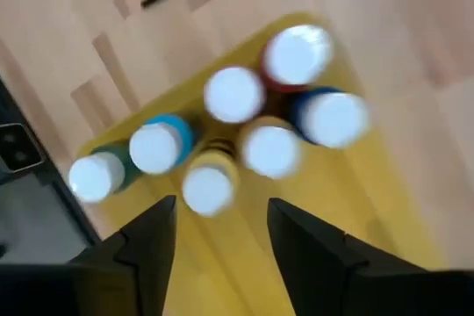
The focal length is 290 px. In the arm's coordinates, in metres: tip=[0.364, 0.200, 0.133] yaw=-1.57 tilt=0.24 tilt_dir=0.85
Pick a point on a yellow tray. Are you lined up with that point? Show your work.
Yellow tray: at (372, 219)
Spot straight below the gripper: (232, 177)
Offset right in the image ~ 0.116 m
Offset up in the image ~ -0.060 m
Image right, in the arm's axes = (cos(yaw), sin(yaw)) = (cos(-1.57), sin(-1.57)) = (0.001, -1.000)
Image up, in the arm's axes = (-sin(yaw), cos(yaw)) = (1.000, 0.001)
Move = offset right * image right + offset up * image up = 0.116 * (0.001, -1.000) + (-0.060) * (1.000, 0.001) = (-0.060, -0.116) m
Goal = tip + move = (0.364, 0.200) + (-0.060, -0.116) = (0.304, 0.084) m
Distance to move = sqrt((-0.060)**2 + (-0.116)**2) = 0.131 m
Lined up (within 0.02 m)? 0.131 >= 0.02, so no
